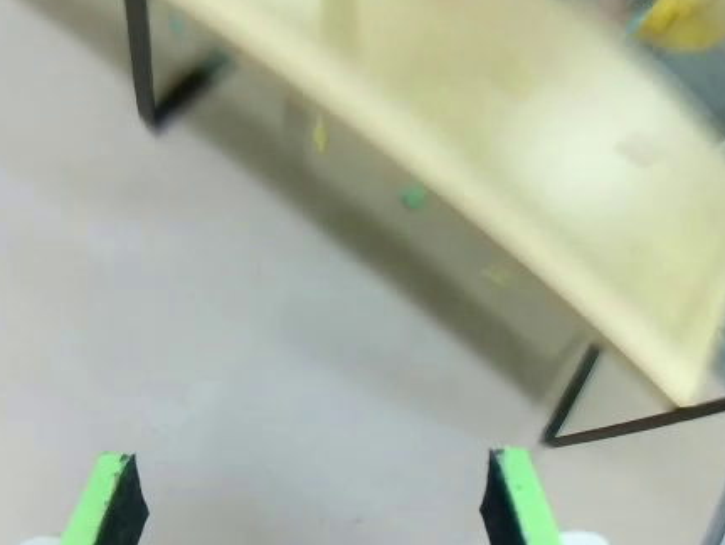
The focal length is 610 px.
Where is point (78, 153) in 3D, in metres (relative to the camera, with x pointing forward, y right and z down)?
(0.431, -0.219, -0.095)

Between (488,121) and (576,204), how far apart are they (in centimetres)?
6.7

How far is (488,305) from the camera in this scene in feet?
1.569

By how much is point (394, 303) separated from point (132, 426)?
0.694ft

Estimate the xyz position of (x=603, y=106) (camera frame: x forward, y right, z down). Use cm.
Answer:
(35.8, 15.4, -10.6)

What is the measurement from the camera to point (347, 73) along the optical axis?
31.3 cm

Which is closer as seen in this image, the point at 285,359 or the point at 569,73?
the point at 569,73

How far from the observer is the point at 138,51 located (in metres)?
0.360

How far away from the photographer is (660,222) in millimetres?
342

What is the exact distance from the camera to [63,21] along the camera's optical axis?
1.518 ft

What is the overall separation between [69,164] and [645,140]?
41.3cm

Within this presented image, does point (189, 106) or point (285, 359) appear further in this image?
point (189, 106)

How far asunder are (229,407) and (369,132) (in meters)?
0.215

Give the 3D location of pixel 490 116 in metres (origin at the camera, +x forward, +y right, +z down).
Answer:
(0.329, 0.072, -0.087)

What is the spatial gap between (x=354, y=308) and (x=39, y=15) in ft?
1.254

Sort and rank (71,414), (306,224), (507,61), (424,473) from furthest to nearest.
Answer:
1. (306,224)
2. (424,473)
3. (71,414)
4. (507,61)

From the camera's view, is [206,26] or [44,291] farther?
[44,291]

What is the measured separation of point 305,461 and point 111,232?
0.218 meters

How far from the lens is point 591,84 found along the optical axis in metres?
0.362

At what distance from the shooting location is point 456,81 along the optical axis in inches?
13.02

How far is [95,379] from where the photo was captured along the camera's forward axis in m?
0.387

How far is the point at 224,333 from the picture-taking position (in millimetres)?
420

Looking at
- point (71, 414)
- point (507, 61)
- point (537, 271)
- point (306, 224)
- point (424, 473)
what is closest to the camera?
point (537, 271)
